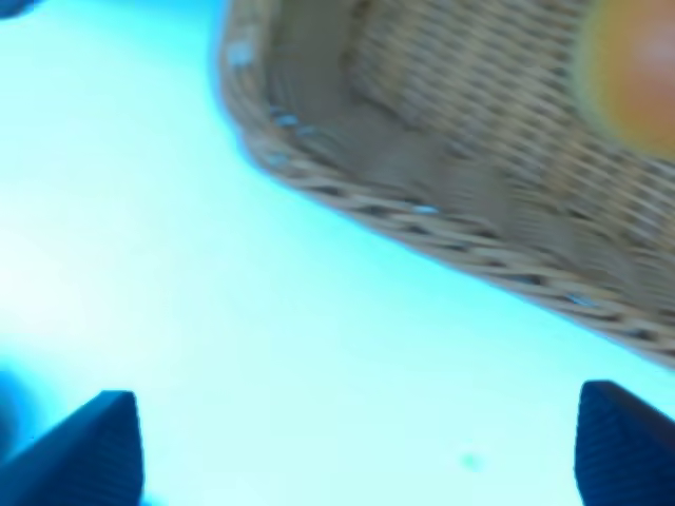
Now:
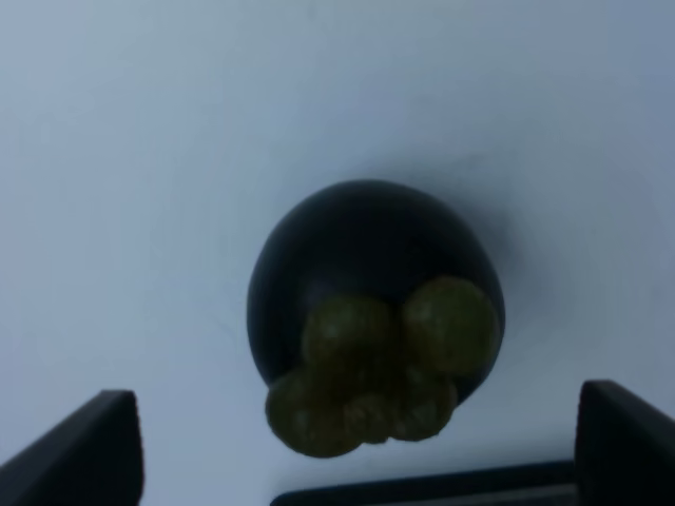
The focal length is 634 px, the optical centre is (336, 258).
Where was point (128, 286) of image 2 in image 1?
out of view
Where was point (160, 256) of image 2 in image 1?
out of view
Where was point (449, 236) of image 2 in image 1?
out of view
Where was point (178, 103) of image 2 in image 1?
out of view
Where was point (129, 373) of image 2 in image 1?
out of view
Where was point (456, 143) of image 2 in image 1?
out of view
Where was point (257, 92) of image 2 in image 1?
out of view
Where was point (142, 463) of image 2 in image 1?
on the gripper
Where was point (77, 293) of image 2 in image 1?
out of view
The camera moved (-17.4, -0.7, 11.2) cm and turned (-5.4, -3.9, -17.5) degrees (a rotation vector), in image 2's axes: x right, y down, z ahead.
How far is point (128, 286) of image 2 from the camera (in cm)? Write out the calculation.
Match in image 1: out of view, so can't triangulate
Depth by eye ≈ 19.8 cm
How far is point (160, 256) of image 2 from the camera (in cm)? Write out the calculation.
Match in image 1: out of view, so can't triangulate
Depth by eye ≈ 19.4 cm
